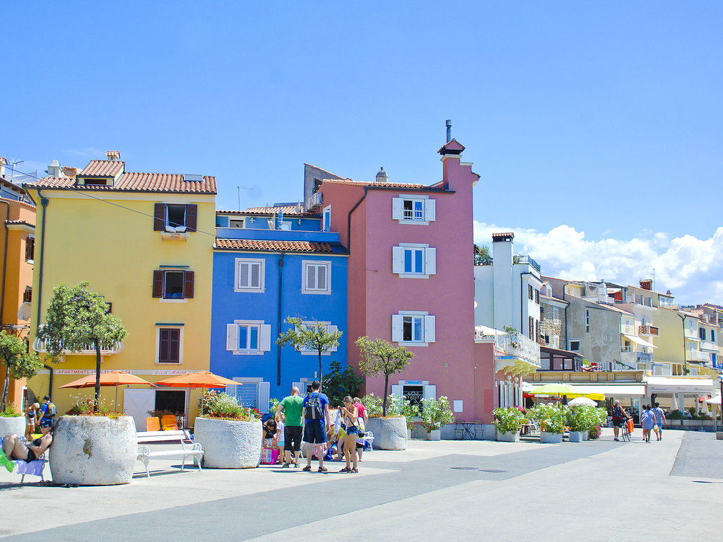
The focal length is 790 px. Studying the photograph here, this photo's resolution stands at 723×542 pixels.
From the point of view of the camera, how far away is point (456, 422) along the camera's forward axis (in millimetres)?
34101

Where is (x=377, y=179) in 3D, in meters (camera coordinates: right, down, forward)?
(0.99, -5.84, 49.93)

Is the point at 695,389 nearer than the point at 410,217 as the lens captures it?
No

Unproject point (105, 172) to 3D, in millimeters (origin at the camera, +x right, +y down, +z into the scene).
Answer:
(-11677, -4518, 35945)

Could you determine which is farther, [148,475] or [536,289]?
[536,289]

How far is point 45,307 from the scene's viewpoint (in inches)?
1320

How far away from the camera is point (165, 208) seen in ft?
115

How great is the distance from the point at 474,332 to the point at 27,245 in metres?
23.7

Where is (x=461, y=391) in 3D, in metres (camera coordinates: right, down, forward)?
(4.46, 5.34, 34.88)

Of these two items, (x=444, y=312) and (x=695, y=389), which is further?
(x=695, y=389)

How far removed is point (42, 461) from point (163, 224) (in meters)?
23.1

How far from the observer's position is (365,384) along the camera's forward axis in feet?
112

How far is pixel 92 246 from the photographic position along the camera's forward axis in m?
34.2

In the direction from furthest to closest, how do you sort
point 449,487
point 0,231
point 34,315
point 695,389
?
point 695,389, point 0,231, point 34,315, point 449,487

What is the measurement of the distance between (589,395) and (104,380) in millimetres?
27308

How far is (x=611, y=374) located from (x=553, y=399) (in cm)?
739

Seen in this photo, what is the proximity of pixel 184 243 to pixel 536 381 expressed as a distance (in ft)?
95.9

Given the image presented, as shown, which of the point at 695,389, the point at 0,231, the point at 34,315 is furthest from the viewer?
the point at 695,389

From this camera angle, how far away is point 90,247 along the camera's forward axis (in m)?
34.2

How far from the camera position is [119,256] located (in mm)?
34344

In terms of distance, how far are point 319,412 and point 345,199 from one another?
79.0ft

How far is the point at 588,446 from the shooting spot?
28.6m

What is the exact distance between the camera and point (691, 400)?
77.8 m
